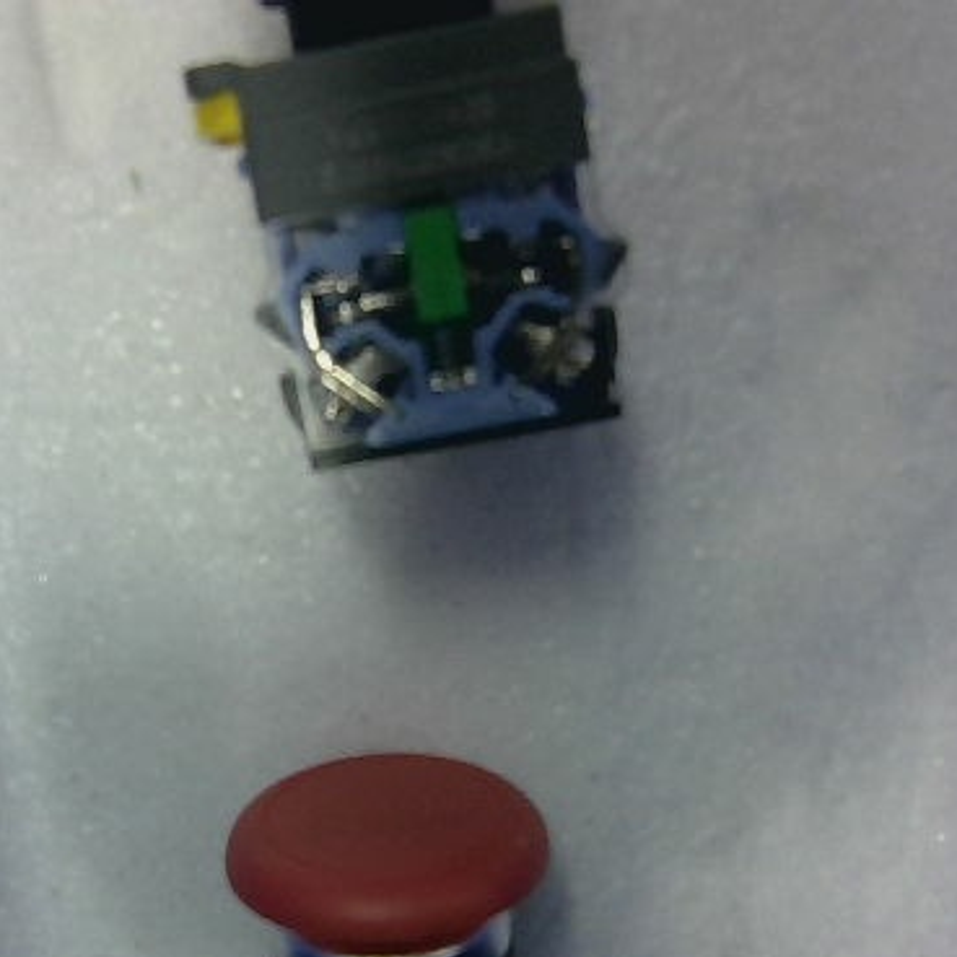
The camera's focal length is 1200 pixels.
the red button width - 1.5 inches
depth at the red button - 5.5 inches
